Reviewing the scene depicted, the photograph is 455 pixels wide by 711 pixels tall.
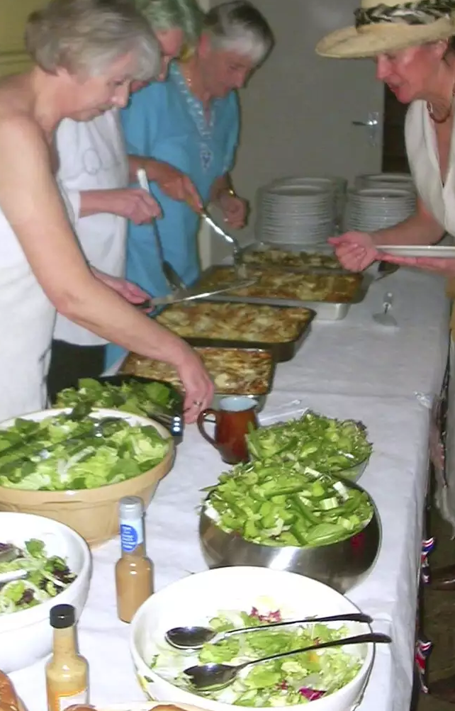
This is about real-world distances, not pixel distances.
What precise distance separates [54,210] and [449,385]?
130 cm

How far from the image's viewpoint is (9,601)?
1.03 m

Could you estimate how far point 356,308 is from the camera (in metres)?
2.53

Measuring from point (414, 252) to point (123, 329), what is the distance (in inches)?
33.3

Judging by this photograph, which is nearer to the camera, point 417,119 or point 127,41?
point 127,41

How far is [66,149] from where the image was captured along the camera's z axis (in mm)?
2085

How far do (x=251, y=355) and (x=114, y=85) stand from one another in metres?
0.64

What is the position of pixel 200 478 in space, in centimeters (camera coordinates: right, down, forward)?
(-5, 20, 152)

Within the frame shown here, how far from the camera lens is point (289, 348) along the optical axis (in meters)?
2.00

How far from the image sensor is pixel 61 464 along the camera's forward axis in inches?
50.2

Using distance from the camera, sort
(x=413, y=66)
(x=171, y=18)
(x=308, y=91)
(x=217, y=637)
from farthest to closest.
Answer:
(x=308, y=91)
(x=171, y=18)
(x=413, y=66)
(x=217, y=637)

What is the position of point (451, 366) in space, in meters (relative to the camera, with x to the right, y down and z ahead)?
(0.55, 0.03, 2.25)

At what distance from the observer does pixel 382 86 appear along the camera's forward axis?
415 cm

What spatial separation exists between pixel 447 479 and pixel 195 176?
1185 mm

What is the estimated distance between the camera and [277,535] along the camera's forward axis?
1.12m

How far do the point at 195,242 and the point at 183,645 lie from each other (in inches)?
79.9

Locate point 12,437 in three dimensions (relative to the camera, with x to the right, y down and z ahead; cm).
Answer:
(-32, 12, 136)

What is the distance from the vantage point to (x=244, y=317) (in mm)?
2222

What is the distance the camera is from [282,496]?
1163mm

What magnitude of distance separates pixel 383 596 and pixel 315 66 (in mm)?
3453

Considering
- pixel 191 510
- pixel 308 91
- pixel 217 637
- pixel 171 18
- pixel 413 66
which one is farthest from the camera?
pixel 308 91

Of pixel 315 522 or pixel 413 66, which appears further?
pixel 413 66
